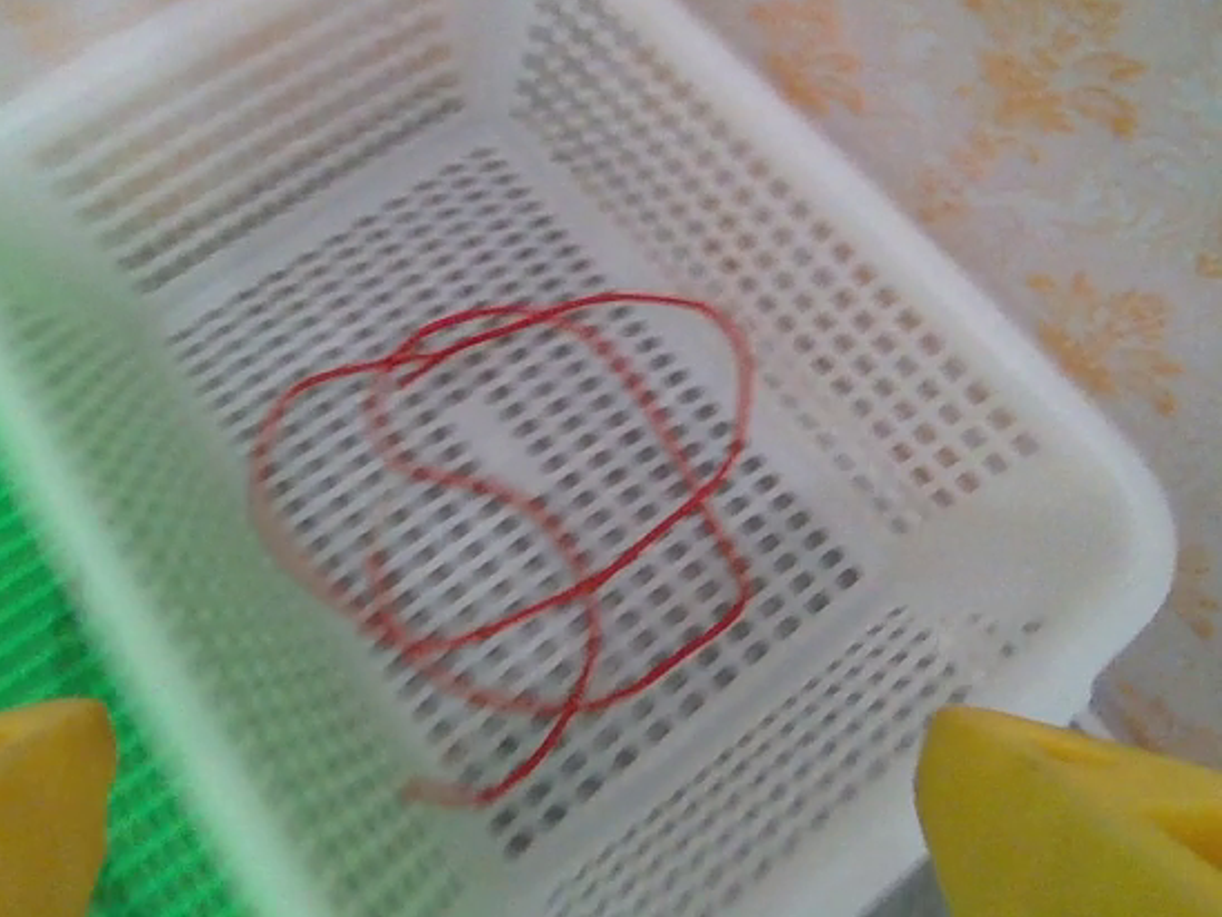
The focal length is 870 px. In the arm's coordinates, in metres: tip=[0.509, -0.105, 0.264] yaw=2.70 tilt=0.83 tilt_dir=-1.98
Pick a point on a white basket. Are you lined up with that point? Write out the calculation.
White basket: pixel (1044, 451)
Where the gripper would land, going straight down: (546, 757)
Error right in the image ≈ 0.151 m
Error up in the image ≈ 0.083 m
Image right, in the arm's axes = (cos(yaw), sin(yaw)) = (cos(2.70), sin(2.70)) = (-0.904, 0.427)
Image up, in the arm's axes = (-sin(yaw), cos(yaw)) = (-0.427, -0.904)
Move = error right × image right + error up × image up = 0.151 × (-0.904, 0.427) + 0.083 × (-0.427, -0.904) = (-0.172, -0.011) m
Target = tip + move = (0.509, -0.105) + (-0.172, -0.011) = (0.337, -0.116) m
Distance to move = √((-0.172)² + (-0.011)²) = 0.172 m
Lined up (within 0.02 m)? 0.172 ≥ 0.02, so no
